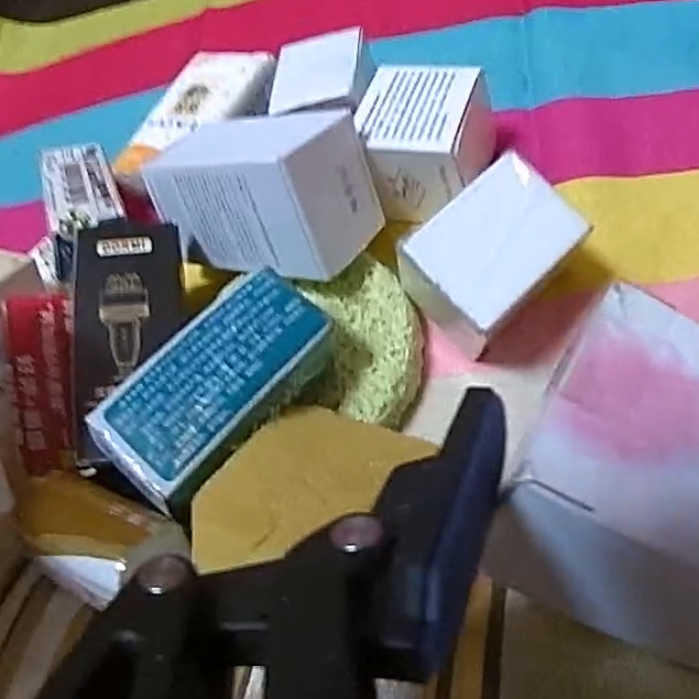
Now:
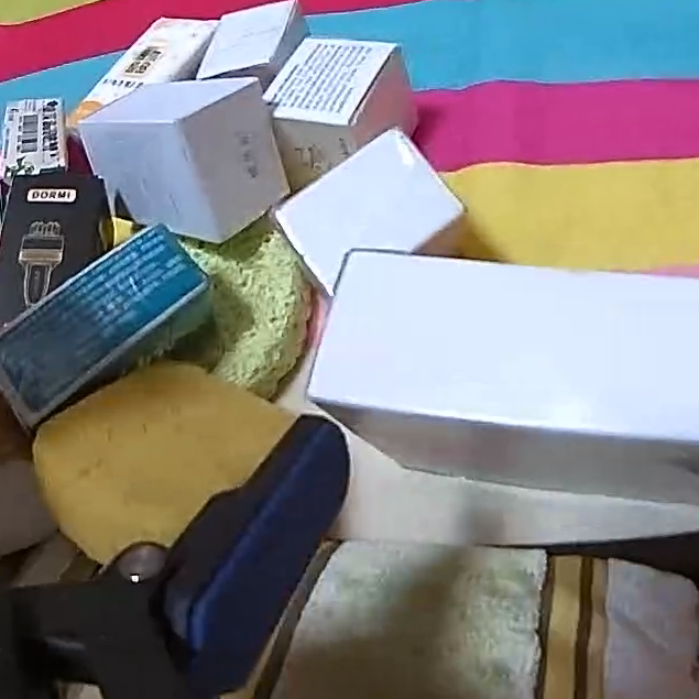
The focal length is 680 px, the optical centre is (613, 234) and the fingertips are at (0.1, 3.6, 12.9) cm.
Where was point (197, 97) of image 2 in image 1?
[286, 133]
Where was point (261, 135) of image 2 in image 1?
[357, 168]
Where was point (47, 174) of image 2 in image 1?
[108, 225]
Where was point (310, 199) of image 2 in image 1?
[436, 229]
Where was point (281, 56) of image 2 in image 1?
[359, 86]
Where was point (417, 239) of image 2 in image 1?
[550, 261]
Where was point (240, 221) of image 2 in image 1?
[345, 257]
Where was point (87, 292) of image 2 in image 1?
[203, 346]
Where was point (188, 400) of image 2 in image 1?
[330, 446]
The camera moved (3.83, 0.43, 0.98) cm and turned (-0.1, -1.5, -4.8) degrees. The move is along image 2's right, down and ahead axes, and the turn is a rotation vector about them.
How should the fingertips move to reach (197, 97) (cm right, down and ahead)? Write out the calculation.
Same point in image 1: (286, 133)
Lens distortion: too large to triangulate
Estimated depth: about 17.7 cm
Right of the camera: about -12.7 cm
Down from the camera: about -4.2 cm
Offset = (right, down, depth) - fingertips = (-12.7, -4.2, 17.7) - (0.1, 3.6, 12.9) = (-12.8, -7.8, 4.8) cm
Would closing now pinch that exact spot? no
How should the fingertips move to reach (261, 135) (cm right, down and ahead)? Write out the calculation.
Same point in image 1: (357, 168)
Lens distortion: too large to triangulate
Estimated depth: about 19.2 cm
Right of the camera: about -11.1 cm
Down from the camera: about -3.1 cm
Offset = (right, down, depth) - fingertips = (-11.1, -3.1, 19.2) - (0.1, 3.6, 12.9) = (-11.2, -6.7, 6.3) cm
Would closing now pinch that exact spot? no
